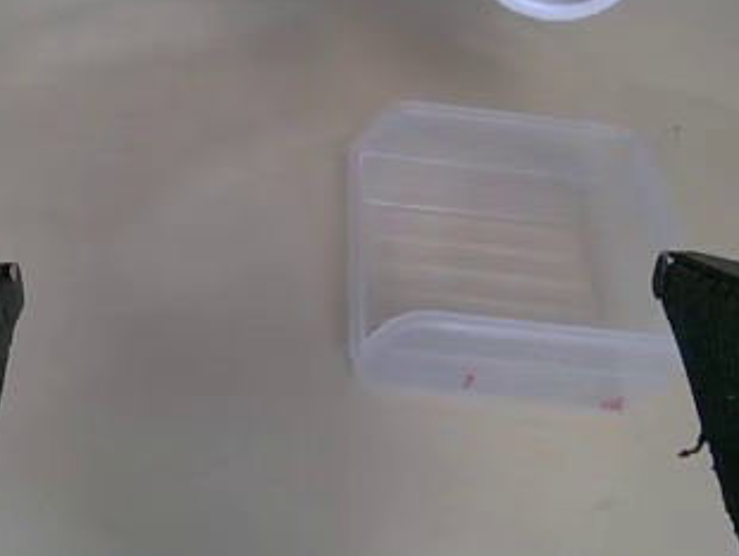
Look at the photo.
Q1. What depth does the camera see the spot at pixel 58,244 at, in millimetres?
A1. 328 millimetres.

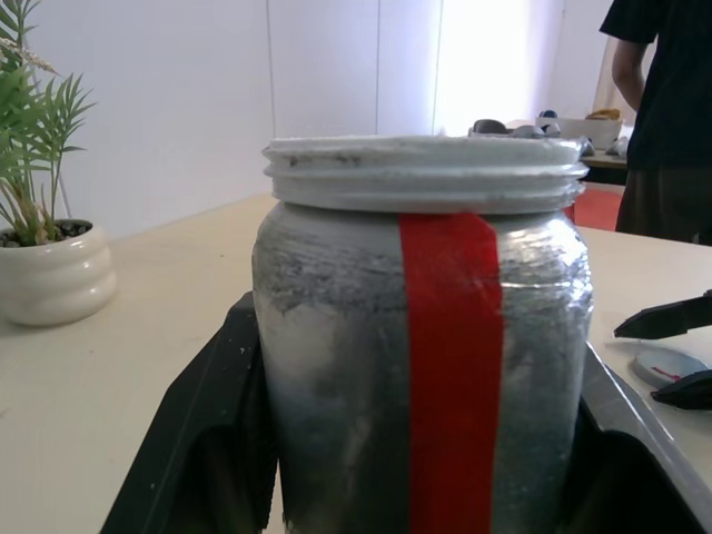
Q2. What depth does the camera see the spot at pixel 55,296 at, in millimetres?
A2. 392 millimetres.

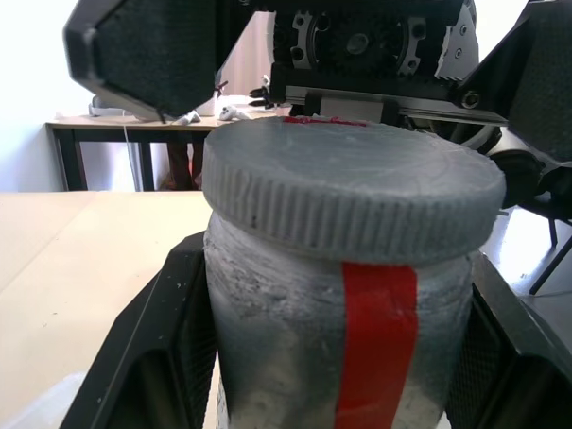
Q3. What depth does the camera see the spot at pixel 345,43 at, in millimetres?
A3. 111 millimetres.

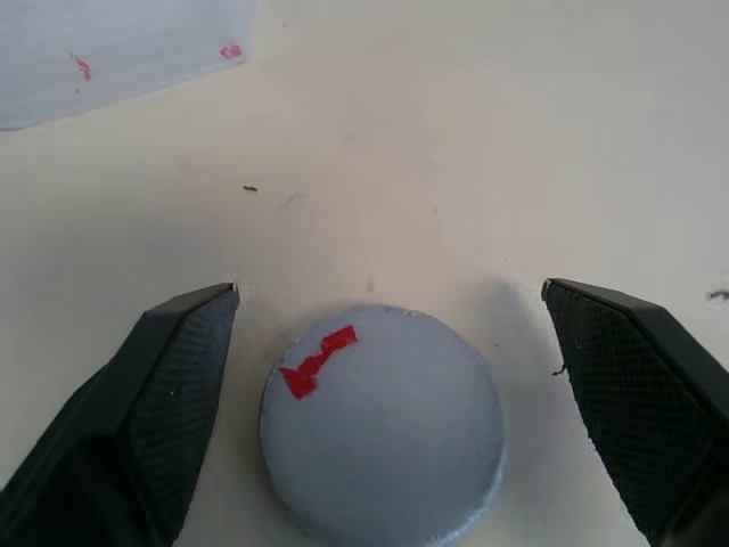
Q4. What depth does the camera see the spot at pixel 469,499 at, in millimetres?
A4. 82 millimetres.

